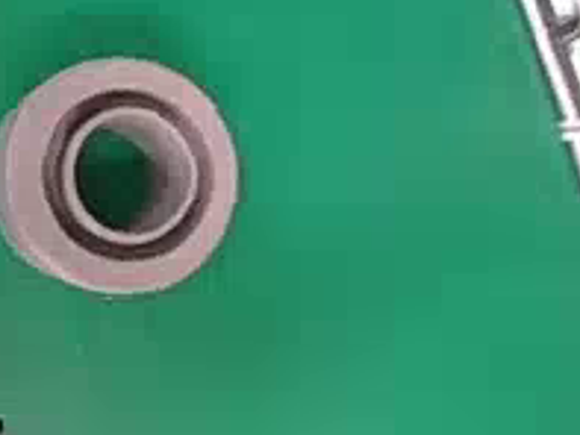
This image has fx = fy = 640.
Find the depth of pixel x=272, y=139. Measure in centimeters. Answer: 36.4 cm
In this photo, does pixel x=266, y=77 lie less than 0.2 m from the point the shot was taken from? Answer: no
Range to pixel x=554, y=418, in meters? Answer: 0.511 m
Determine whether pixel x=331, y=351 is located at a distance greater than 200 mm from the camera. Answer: yes
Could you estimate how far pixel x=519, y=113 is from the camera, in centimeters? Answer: 48.3 cm
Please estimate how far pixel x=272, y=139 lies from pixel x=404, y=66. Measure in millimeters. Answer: 117 mm
